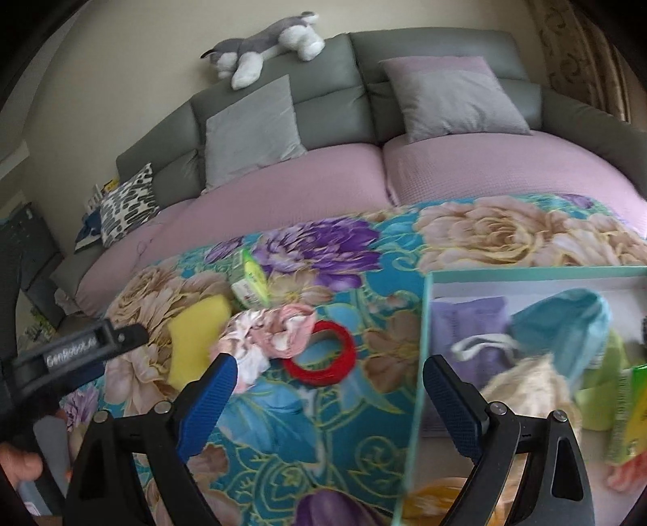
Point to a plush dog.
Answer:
(267, 49)

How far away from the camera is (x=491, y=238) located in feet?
0.75

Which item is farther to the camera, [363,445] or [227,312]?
[227,312]

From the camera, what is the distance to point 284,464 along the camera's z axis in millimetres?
140

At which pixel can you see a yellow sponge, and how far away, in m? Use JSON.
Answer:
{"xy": [194, 340], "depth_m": 0.207}

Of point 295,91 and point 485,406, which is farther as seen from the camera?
point 295,91

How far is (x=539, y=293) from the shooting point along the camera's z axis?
0.511 feet

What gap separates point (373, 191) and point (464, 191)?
0.17 meters

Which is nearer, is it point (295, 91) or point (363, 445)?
point (363, 445)

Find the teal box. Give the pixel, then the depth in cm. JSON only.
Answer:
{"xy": [423, 344], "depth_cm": 14.5}

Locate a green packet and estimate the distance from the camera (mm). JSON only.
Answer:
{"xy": [251, 283], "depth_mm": 235}

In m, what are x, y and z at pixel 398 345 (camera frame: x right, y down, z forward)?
(0.054, 0.046, 0.184)

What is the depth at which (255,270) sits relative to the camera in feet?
0.86

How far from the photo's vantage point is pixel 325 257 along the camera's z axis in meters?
0.29

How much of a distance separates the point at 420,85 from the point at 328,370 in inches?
30.59

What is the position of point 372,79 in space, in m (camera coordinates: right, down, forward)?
(0.169, -0.779, 0.690)

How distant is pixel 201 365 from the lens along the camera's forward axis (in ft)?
0.60

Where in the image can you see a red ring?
(324, 356)

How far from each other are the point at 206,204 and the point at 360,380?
69.3cm

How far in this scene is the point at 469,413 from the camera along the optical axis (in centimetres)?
6.8

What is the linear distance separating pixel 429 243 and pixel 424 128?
19.84 inches

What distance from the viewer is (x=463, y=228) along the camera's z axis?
25.6 cm
